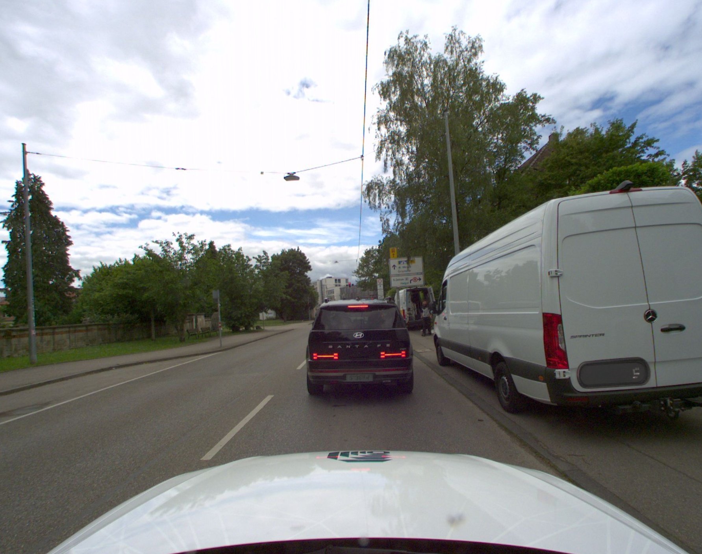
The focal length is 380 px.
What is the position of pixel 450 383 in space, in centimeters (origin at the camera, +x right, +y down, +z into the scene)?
(195, 208, 733)

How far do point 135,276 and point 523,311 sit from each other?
25.2 meters

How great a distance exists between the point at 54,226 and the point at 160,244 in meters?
36.9

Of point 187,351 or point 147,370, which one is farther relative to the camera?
point 187,351

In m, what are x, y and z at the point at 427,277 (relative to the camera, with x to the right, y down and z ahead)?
(4.98, 0.11, 24.78)

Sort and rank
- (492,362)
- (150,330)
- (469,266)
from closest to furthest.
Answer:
(492,362), (469,266), (150,330)

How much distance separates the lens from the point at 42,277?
4449 cm

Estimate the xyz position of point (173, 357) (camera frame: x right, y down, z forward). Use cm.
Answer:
(-737, 334, 1573)

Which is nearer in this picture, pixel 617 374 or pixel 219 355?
pixel 617 374

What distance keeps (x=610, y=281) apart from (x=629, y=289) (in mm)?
194

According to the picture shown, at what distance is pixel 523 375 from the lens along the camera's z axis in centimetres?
450

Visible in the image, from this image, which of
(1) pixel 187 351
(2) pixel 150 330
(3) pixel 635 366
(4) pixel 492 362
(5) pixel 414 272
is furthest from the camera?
(2) pixel 150 330

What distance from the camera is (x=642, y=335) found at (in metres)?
3.82

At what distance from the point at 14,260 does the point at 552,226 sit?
5724 cm

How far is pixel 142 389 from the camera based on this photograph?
8419 mm

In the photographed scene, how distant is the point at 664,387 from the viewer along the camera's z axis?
3703mm

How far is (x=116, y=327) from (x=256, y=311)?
1144 centimetres

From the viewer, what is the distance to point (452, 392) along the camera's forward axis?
21.8 ft

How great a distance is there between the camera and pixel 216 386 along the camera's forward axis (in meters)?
7.83

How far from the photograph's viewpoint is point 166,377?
1017 cm

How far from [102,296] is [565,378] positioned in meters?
27.3

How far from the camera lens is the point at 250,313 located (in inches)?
1322

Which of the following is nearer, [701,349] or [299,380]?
[701,349]
